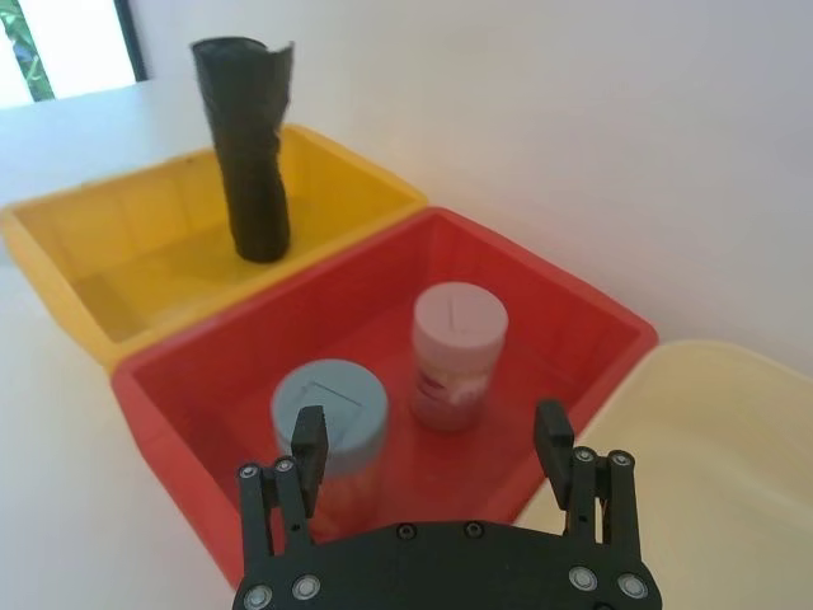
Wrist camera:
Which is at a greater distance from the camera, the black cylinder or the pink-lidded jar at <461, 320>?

Looks like the black cylinder.

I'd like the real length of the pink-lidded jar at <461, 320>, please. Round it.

About 9 cm.

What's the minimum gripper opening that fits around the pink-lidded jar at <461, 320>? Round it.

Around 4 cm across.

